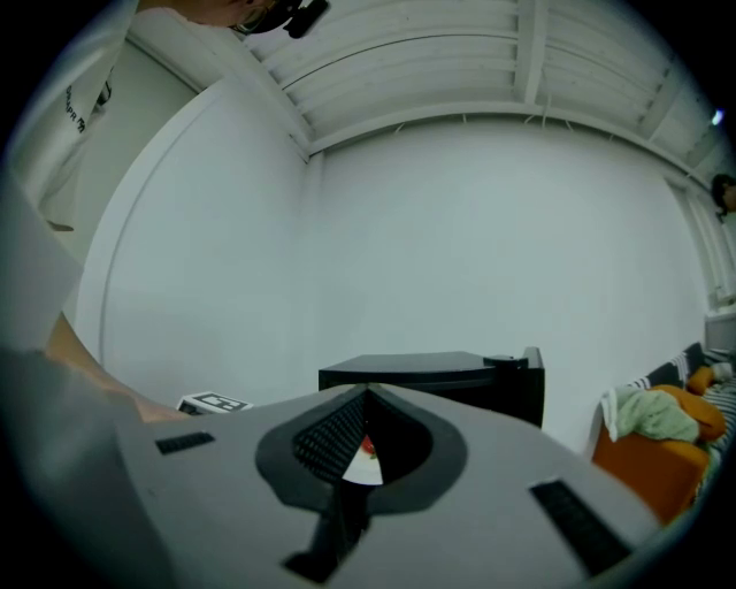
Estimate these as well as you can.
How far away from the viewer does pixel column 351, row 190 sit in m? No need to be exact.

The depth is 1.18 meters.

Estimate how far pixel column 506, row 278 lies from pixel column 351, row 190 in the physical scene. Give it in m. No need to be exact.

The distance is about 1.18 meters.

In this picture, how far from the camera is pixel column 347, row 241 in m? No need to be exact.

1.10 meters, roughly.

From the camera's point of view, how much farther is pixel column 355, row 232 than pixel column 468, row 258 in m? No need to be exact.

Around 0.23 meters, I think.

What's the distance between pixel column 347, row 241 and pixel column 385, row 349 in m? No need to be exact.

It's about 0.71 meters.

